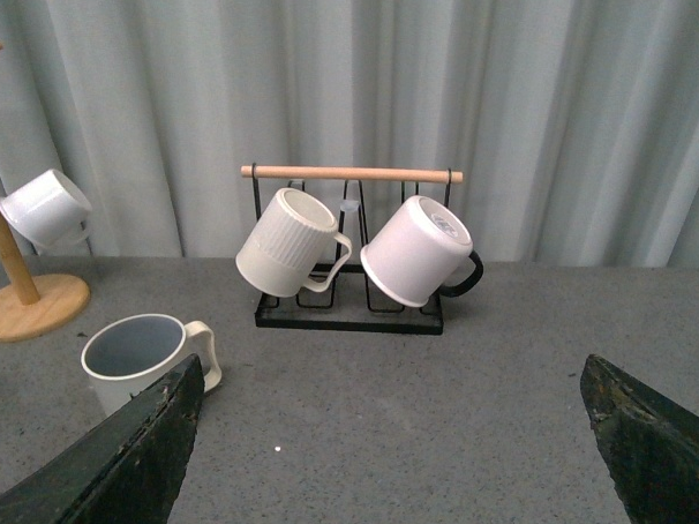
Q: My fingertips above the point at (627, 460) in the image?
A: Yes
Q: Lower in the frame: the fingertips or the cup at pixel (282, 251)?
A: The fingertips
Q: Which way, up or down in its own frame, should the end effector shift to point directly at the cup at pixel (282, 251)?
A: Down
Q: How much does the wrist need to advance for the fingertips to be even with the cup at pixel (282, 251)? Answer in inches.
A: 13.7 inches
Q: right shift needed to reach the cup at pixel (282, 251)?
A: No
